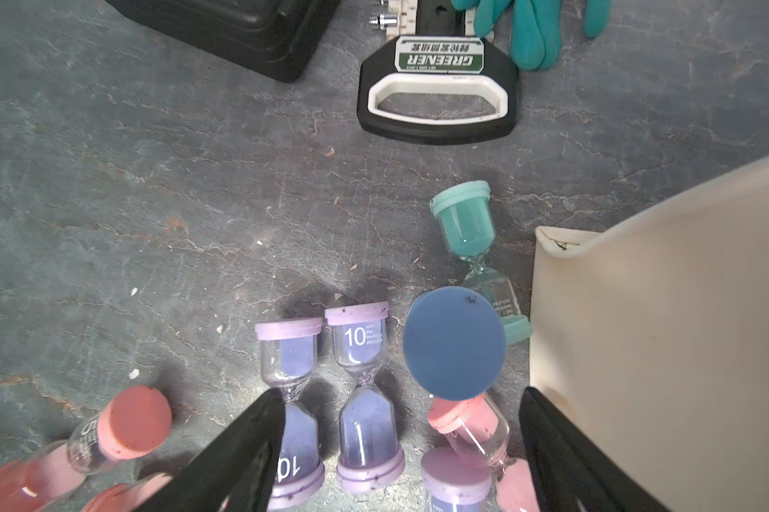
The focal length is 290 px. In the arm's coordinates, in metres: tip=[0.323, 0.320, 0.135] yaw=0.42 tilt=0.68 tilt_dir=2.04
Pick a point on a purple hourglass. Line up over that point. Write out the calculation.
Purple hourglass: pixel (371, 457)
Spot straight below the gripper: (412, 360)
Error right in the picture ~ -0.024 m
Error up in the picture ~ -0.047 m
Picture right, in the arm's axes = (cos(yaw), sin(yaw)) = (cos(0.42), sin(0.42)) = (0.913, 0.408)
Picture up, in the arm's axes = (-sin(yaw), cos(yaw)) = (-0.408, 0.913)
Move = error right * picture right + error up * picture up = -0.024 * (0.913, 0.408) + (-0.047) * (-0.408, 0.913) = (-0.003, -0.053) m
Goal = tip + move = (0.323, 0.320) + (-0.003, -0.053) = (0.320, 0.267) m
Length of the move = sqrt((-0.003)**2 + (-0.053)**2) = 0.053 m
Lined up to begin with (within 0.02 m)? 0.053 >= 0.02, so no
